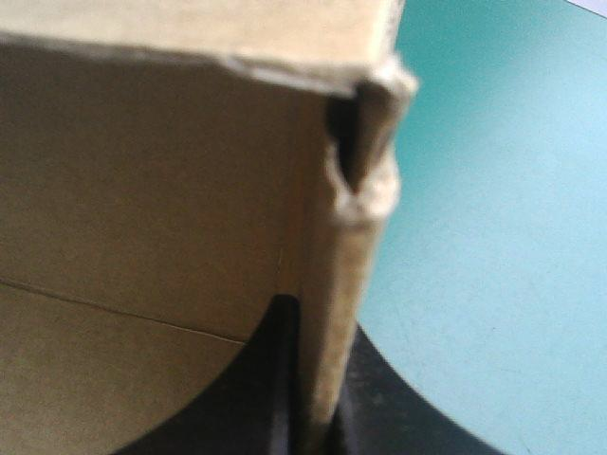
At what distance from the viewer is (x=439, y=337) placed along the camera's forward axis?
0.808ft

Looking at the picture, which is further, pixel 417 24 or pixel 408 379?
pixel 417 24

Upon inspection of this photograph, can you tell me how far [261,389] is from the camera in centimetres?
7.6

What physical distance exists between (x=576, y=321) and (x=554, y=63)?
0.701 ft

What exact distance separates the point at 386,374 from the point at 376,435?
2.0 cm

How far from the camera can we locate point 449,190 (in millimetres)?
299

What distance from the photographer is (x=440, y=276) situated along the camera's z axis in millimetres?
266

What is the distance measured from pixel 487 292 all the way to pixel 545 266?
1.58 inches

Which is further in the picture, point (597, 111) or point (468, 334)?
point (597, 111)

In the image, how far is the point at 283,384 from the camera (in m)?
0.078

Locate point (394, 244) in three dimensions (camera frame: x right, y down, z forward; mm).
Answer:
(54, 23, 276)

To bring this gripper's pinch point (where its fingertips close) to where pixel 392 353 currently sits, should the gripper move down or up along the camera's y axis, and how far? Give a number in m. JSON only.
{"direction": "down", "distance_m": 0.044}

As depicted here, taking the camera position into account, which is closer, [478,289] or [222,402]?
[222,402]

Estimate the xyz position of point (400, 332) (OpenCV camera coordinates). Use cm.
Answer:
(5.2, 6.7, 24.7)

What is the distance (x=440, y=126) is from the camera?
12.97 inches

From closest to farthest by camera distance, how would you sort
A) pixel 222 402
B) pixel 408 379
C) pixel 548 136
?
pixel 222 402, pixel 408 379, pixel 548 136

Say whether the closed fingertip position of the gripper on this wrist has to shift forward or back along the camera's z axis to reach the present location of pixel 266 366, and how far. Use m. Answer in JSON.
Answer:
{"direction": "back", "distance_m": 0.039}

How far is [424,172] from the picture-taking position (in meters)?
0.307

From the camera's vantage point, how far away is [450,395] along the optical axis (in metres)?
0.231

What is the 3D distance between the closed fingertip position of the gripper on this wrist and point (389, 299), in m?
0.143

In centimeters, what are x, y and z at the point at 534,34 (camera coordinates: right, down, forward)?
(19.0, -14.1, 38.9)

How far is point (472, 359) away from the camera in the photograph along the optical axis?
241mm

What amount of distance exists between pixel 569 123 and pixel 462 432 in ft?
1.075

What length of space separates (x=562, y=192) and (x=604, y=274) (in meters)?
0.057

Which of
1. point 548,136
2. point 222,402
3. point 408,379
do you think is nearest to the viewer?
point 222,402

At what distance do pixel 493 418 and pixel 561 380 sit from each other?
42 mm

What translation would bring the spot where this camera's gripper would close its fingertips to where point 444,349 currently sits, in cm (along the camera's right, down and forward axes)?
(7.2, 4.2, 12.1)
